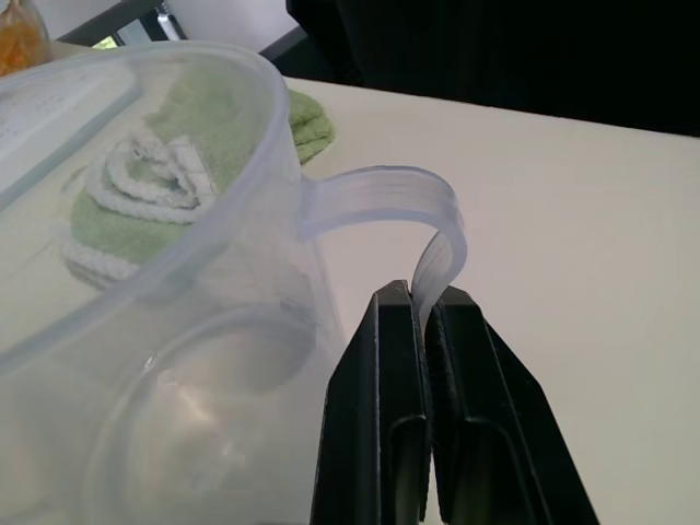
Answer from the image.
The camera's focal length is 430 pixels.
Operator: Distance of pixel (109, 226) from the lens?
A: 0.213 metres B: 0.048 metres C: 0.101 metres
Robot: A
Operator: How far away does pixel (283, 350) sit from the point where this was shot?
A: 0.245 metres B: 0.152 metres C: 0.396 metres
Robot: B
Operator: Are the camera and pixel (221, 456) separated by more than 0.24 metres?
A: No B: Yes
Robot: A
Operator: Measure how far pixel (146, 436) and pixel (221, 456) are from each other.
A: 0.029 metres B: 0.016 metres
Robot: A
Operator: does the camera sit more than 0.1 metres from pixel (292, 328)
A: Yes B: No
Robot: A
